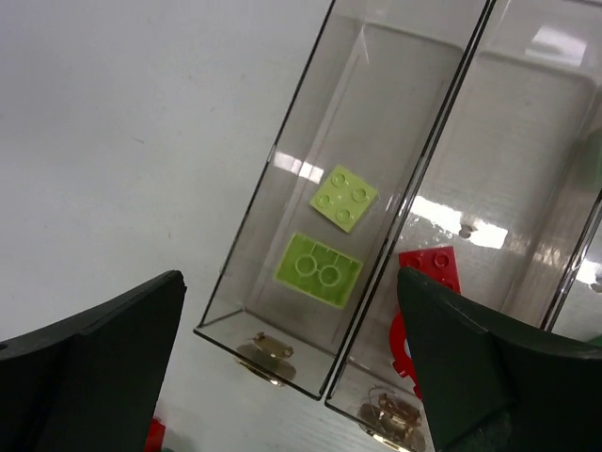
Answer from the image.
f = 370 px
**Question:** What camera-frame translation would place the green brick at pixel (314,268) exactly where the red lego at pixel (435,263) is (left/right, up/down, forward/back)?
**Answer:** 7.0 cm right, then 0.5 cm up, then 2.0 cm back

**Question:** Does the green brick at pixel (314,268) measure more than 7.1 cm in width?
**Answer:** no

